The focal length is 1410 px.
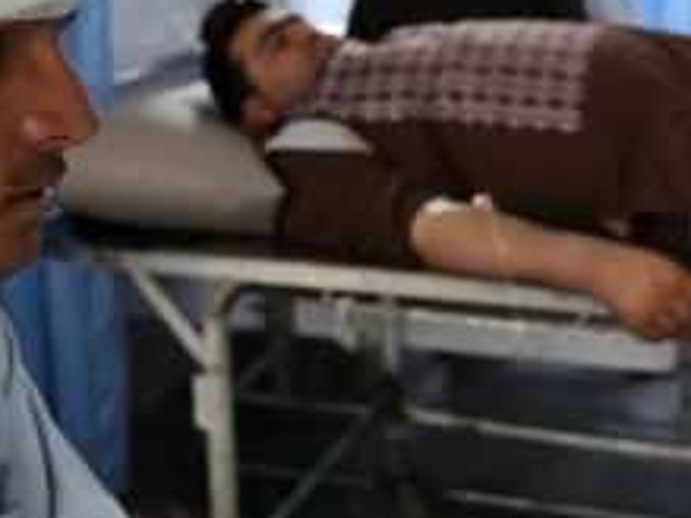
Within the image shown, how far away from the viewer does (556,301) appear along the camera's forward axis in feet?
6.05

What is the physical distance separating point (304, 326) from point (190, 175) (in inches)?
14.0

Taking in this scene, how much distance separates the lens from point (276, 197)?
204 centimetres

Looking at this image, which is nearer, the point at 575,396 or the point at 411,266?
the point at 411,266

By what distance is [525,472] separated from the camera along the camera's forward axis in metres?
2.92

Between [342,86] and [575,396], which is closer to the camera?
[342,86]

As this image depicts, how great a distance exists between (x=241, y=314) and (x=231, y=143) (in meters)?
1.15

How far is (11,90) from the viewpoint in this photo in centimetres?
92

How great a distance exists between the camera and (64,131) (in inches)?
37.0

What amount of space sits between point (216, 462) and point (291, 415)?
1.17 m

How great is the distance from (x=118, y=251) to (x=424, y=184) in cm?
46

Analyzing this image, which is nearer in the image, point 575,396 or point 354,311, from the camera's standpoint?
point 354,311

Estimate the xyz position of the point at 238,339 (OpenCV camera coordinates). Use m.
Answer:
(-0.27, 0.20, 3.64)

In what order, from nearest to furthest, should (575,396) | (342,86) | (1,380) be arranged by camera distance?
1. (1,380)
2. (342,86)
3. (575,396)

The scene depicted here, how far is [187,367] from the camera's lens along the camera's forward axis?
3.44 m

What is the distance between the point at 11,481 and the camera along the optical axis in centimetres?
121

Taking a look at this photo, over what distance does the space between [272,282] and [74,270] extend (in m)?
0.66

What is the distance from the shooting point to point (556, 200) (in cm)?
198

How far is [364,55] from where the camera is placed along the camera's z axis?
220 centimetres

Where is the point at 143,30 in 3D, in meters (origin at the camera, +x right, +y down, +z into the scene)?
(-0.42, -0.48, 2.99)

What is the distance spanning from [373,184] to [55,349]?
2.75 ft

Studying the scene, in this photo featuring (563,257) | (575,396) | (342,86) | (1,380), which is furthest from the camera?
(575,396)

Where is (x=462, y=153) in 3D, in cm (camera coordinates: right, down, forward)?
(17, -15, 204)
